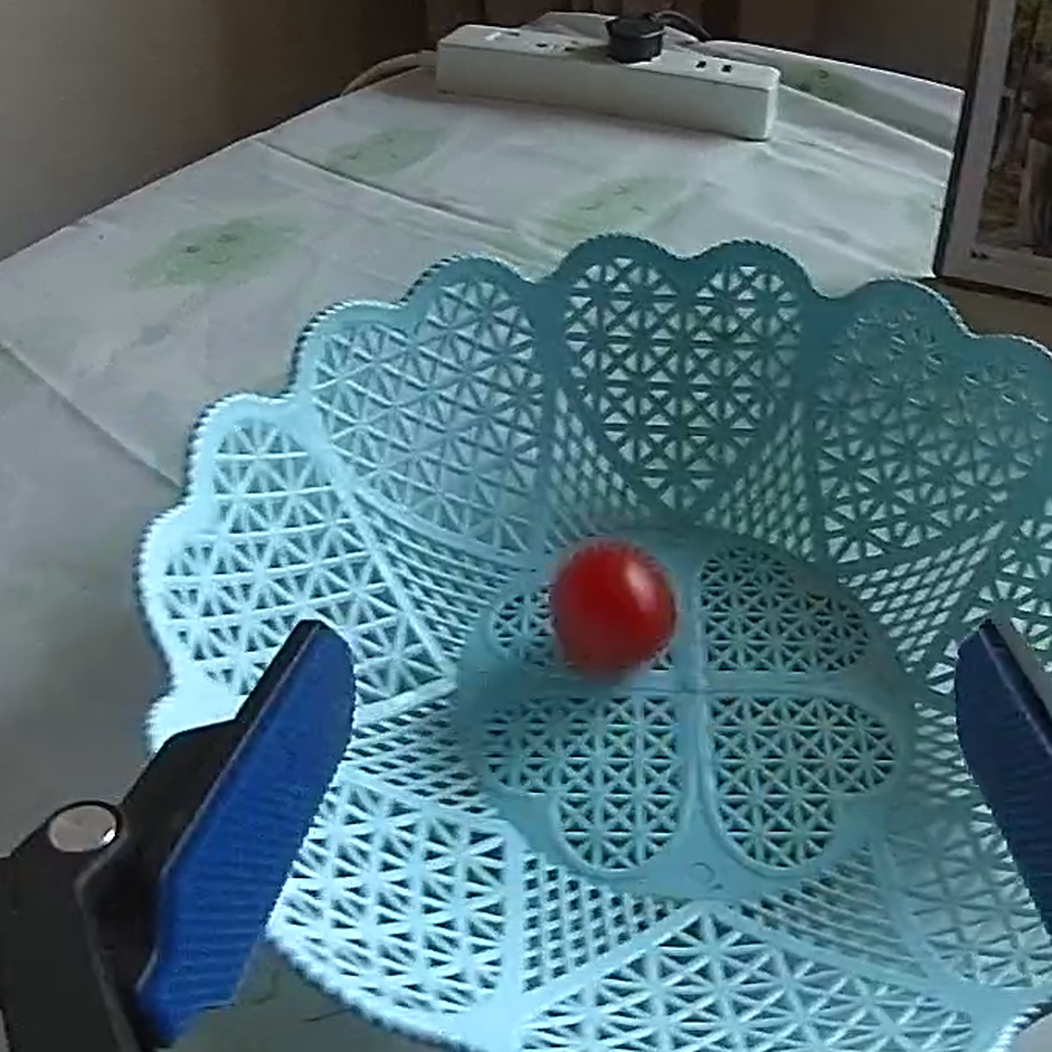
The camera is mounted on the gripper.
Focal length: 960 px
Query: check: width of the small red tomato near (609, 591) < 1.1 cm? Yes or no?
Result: no
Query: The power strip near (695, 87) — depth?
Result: about 47.7 cm
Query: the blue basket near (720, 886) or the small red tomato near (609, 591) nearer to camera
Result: the blue basket
